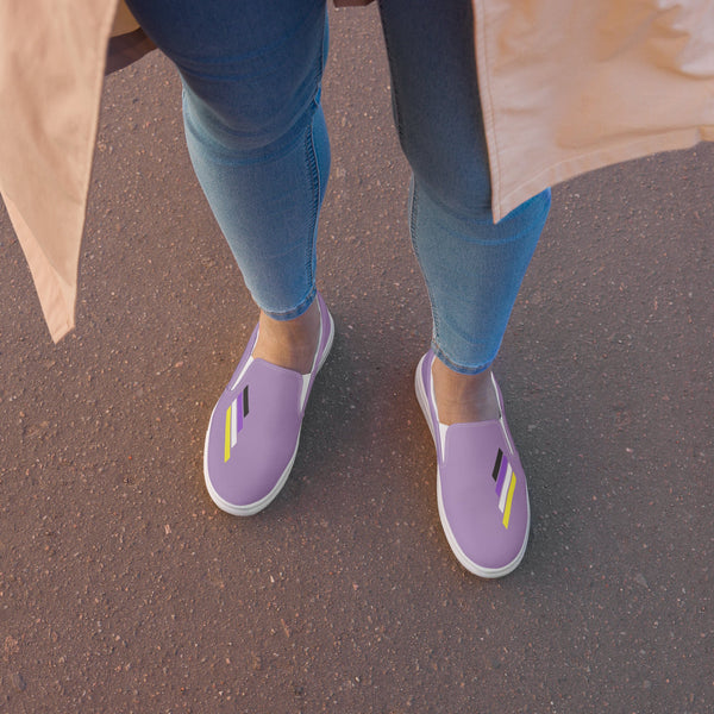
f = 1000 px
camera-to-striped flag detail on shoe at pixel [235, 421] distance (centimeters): 104.1
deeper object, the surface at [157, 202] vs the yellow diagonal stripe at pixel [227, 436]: surface at [157, 202]
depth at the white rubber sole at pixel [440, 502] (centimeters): 101.6
